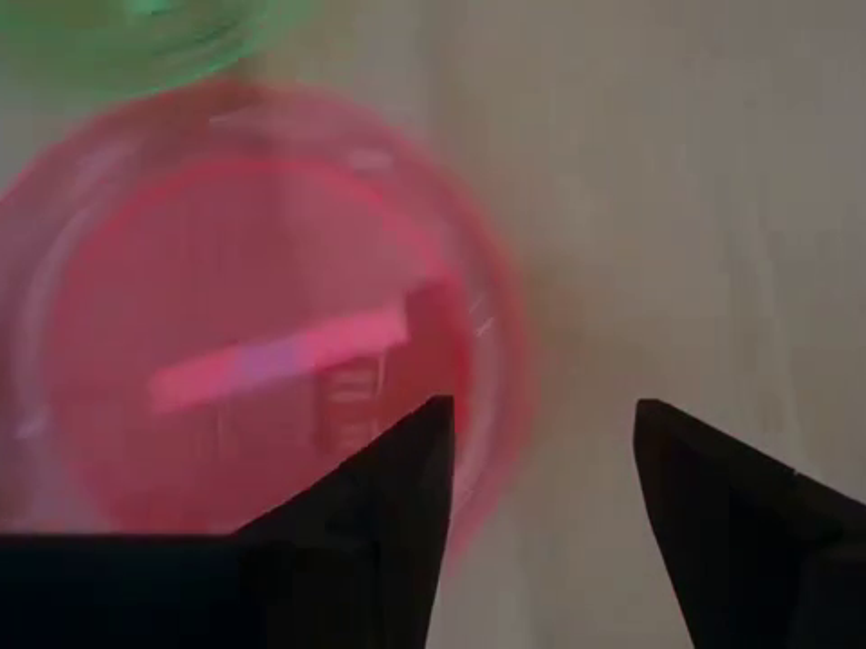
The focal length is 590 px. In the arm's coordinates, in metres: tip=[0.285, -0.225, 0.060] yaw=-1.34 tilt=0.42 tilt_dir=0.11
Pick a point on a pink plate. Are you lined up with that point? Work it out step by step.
Pink plate: at (230, 325)
Going straight down, the gripper lands at: (525, 409)
Offset right in the picture ~ -0.087 m
Offset up in the picture ~ 0.024 m
Picture right, in the arm's axes = (cos(yaw), sin(yaw)) = (cos(-1.34), sin(-1.34)) = (0.229, -0.973)
Picture up, in the arm's axes = (-sin(yaw), cos(yaw)) = (0.973, 0.229)
Move = offset right * picture right + offset up * picture up = -0.087 * (0.229, -0.973) + 0.024 * (0.973, 0.229) = (0.003, 0.090) m
New position = tip + move = (0.285, -0.225) + (0.003, 0.090) = (0.288, -0.135) m
Distance to move = sqrt(0.003**2 + 0.090**2) = 0.090 m
Lined up (within 0.02 m)? 0.090 >= 0.02, so no
